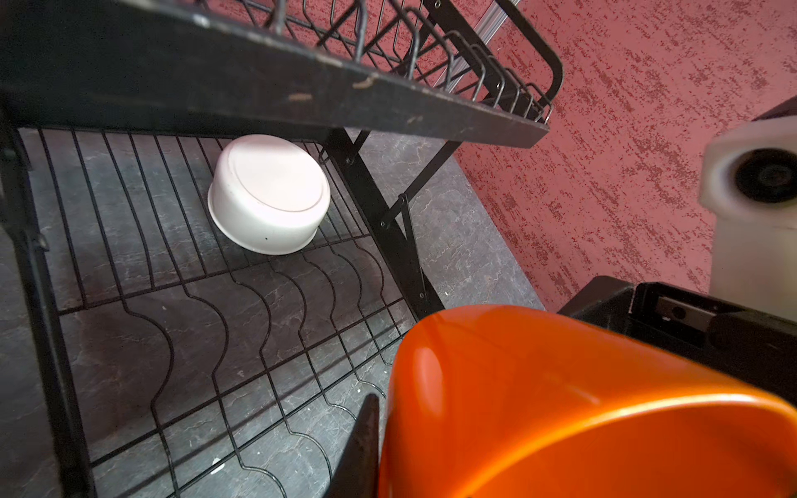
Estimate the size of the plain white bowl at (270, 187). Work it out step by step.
Real span ≈ 10.9 cm
Edge pixels: (247, 248), (289, 142)
Span in pixels = √((289 - 247)² + (248 - 142)²) = 114 px
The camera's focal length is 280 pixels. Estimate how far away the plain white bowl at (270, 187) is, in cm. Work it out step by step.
Depth = focal length × real span / span in pixels = 280 × 10.9 / 114 = 26.8 cm
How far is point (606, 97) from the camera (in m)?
0.529
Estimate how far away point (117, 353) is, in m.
0.199
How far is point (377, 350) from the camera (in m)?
0.299
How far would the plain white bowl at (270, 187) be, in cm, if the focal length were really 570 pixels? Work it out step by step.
Depth = focal length × real span / span in pixels = 570 × 10.9 / 114 = 54.5 cm
